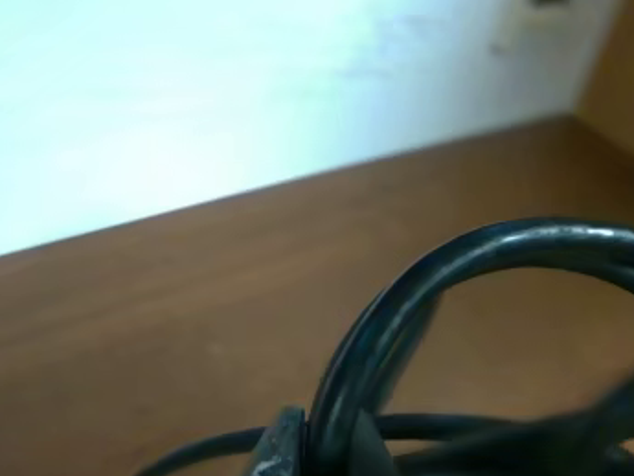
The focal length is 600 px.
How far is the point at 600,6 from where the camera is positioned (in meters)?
0.837

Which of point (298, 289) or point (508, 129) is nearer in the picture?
point (298, 289)

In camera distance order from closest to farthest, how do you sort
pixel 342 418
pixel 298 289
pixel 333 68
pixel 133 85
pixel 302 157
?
pixel 342 418
pixel 133 85
pixel 298 289
pixel 333 68
pixel 302 157

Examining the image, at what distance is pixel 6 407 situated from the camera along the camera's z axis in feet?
1.568

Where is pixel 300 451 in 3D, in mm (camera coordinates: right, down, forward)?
(-2, 28, 79)

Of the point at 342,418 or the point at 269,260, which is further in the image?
the point at 269,260

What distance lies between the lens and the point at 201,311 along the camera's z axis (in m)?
0.572

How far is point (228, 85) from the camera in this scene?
0.611 m

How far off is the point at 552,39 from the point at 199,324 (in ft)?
2.079

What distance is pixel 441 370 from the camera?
54.7cm

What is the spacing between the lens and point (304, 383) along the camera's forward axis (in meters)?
0.523

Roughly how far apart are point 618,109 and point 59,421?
2.839 ft

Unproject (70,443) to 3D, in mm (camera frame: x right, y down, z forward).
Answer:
(-187, 157, 461)

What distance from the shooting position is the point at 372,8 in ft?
2.109

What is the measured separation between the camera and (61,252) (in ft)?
1.996

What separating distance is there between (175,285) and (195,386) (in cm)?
12.1

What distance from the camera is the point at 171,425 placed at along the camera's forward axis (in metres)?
0.480

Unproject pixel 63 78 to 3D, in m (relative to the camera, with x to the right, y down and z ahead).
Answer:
(-0.220, -0.139, 0.521)

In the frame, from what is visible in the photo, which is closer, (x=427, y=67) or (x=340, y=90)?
(x=340, y=90)

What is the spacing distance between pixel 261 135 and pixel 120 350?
11.03 inches

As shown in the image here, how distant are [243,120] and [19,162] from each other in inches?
8.81

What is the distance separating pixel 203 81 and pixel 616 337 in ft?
1.610

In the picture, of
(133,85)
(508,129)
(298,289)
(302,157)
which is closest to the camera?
(133,85)
